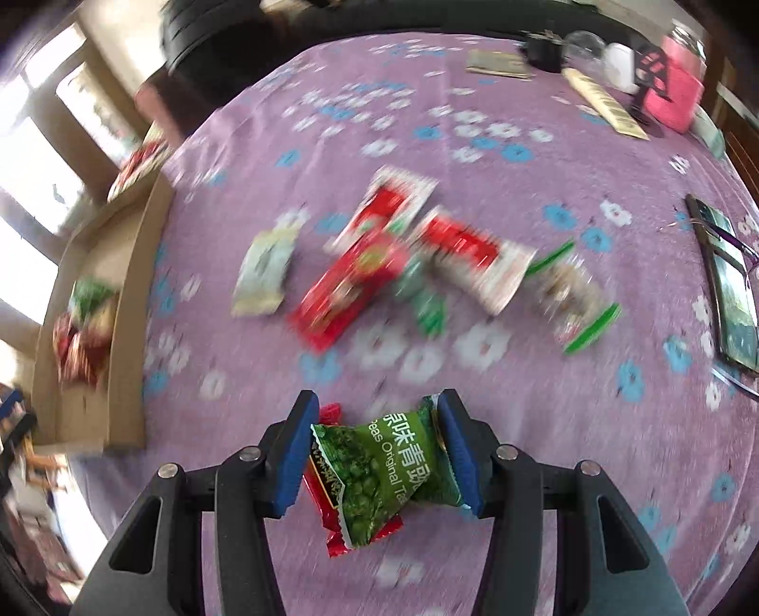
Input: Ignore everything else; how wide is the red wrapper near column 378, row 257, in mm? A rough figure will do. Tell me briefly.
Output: 25 millimeters or so.
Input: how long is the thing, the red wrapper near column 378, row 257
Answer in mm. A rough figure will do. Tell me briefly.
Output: It's 65 millimeters long.
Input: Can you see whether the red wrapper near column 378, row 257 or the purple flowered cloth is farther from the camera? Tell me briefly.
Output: The purple flowered cloth is further.
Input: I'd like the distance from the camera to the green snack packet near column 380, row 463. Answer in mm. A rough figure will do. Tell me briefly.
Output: I'd estimate 100 millimeters.
